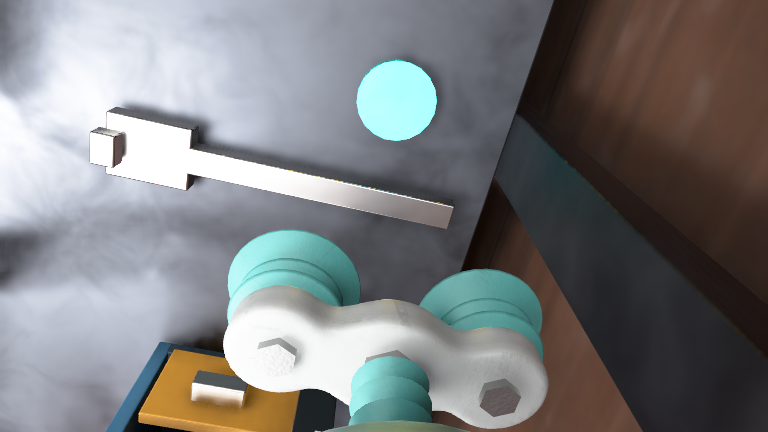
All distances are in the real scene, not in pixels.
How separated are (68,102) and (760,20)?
48.7 centimetres

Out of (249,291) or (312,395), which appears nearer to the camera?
(249,291)

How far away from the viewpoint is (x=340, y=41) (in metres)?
0.414

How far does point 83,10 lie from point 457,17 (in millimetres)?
292

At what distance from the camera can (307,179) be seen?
44.3 cm

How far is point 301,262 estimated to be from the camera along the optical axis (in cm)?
11.7

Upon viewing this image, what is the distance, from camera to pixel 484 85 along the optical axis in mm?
429

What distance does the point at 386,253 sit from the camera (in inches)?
19.46

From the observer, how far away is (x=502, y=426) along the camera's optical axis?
11.6cm

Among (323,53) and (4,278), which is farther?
(4,278)

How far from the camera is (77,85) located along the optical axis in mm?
427

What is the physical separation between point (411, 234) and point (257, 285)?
1.239ft

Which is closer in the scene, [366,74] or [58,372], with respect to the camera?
[366,74]

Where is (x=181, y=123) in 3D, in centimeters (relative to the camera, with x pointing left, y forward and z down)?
(16.9, 43.3, -7.7)

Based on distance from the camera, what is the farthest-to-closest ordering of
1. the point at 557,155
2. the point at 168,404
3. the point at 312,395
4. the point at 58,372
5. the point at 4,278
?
the point at 58,372 → the point at 4,278 → the point at 168,404 → the point at 312,395 → the point at 557,155

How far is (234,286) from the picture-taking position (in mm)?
127

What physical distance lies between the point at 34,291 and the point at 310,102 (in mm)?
338

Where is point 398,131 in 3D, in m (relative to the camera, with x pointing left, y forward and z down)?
(-0.012, 0.437, -0.071)

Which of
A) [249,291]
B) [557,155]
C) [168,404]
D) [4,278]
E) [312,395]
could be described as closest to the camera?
[249,291]

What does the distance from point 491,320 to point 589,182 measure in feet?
0.655

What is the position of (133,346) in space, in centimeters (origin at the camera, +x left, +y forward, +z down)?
(26.0, 53.8, 13.6)

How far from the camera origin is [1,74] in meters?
0.423

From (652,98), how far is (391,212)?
0.219m
